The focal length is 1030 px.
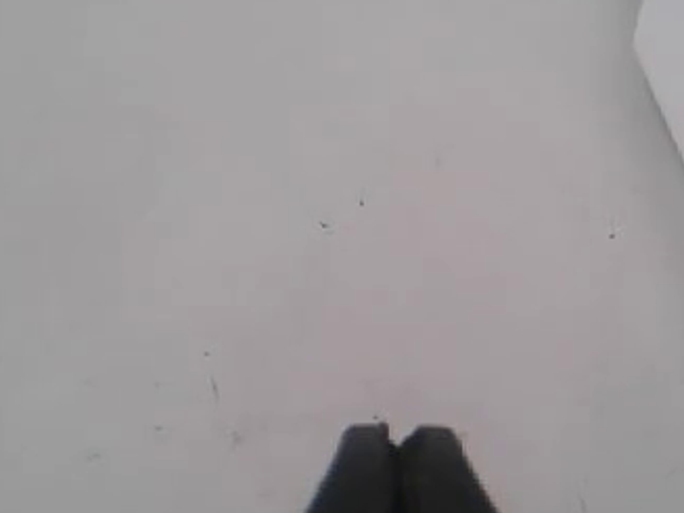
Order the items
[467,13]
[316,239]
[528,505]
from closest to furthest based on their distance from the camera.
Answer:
[528,505] → [316,239] → [467,13]

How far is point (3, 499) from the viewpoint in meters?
0.238

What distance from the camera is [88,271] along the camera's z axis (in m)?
0.290

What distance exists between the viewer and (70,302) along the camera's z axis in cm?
28.2

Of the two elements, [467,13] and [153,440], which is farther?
[467,13]

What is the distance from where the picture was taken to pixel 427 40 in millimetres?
377

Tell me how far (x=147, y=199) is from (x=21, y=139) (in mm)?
52

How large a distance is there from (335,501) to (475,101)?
0.884ft

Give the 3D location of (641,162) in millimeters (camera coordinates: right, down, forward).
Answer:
(97, -31, 329)

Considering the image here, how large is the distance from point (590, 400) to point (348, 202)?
9.7cm

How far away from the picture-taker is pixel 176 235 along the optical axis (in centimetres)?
30.1

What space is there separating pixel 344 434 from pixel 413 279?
57 millimetres

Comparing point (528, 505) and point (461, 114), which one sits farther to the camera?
point (461, 114)

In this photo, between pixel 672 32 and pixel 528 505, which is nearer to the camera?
pixel 528 505

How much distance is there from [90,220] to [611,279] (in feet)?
0.500

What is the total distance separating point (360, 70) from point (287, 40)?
3.2 cm

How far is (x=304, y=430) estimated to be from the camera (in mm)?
253

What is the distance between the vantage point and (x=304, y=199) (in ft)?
1.029

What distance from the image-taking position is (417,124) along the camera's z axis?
1.120ft

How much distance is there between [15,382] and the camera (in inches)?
10.33

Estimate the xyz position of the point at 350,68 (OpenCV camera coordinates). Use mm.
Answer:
(3, -67, 364)

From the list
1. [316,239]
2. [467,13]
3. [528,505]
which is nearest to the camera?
[528,505]

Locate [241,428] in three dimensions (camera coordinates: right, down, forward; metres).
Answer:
(-0.024, 0.042, 0.253)
